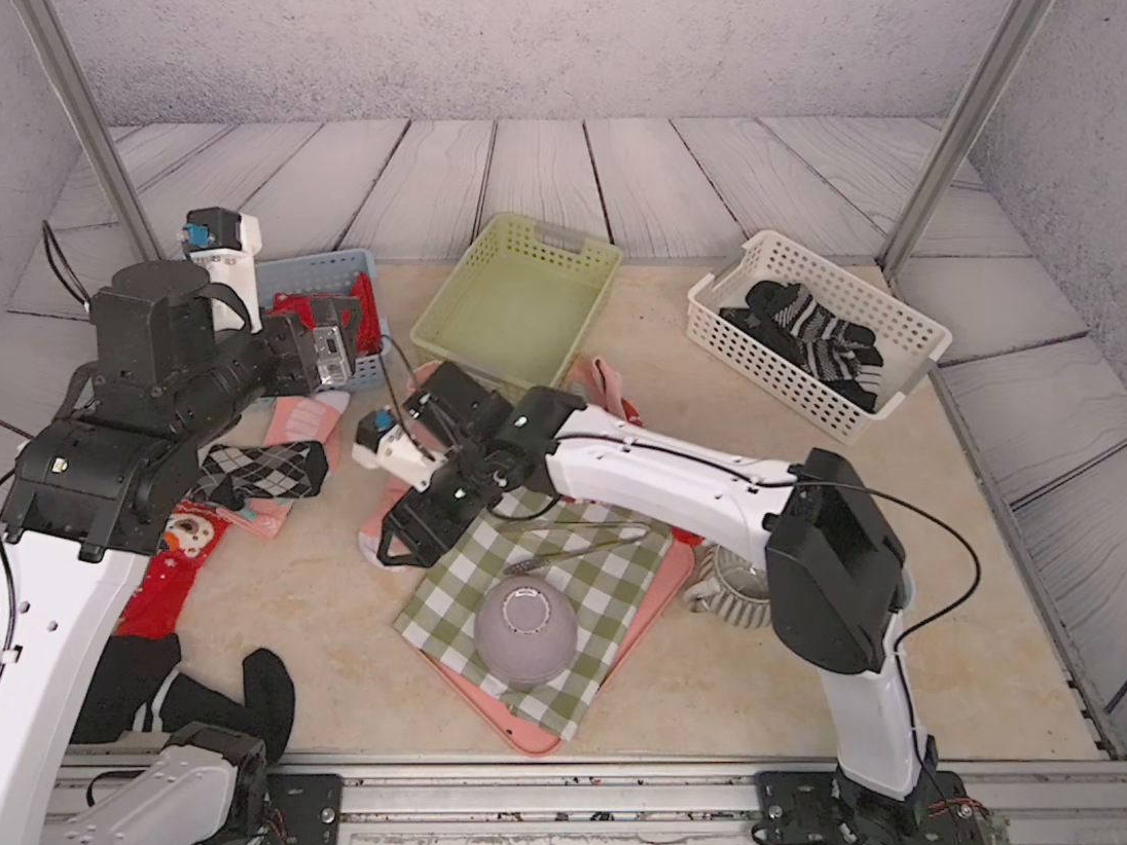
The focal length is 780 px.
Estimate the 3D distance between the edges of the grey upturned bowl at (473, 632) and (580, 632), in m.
0.115
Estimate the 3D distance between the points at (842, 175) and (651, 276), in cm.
31.5
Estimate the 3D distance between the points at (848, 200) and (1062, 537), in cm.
53.1
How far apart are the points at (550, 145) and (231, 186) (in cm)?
47.9
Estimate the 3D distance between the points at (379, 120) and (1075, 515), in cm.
99.2
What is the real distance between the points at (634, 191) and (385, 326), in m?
0.435
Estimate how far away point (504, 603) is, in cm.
81.8
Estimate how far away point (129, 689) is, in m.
0.783
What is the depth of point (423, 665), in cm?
83.2
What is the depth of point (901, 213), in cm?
119.2
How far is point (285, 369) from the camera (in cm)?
57.7
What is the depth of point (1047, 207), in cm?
93.6
